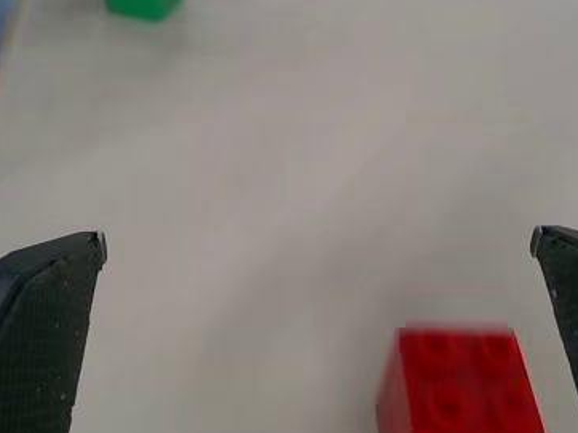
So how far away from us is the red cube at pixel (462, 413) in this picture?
5.9 inches
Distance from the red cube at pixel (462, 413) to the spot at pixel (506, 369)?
0.7 inches
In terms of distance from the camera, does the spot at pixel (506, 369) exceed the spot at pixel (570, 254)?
Yes
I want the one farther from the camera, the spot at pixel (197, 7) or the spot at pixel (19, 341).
The spot at pixel (197, 7)
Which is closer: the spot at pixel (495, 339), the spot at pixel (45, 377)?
The spot at pixel (45, 377)
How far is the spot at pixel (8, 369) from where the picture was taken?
2.6 inches
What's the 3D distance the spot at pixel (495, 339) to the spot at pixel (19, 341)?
4.9 inches
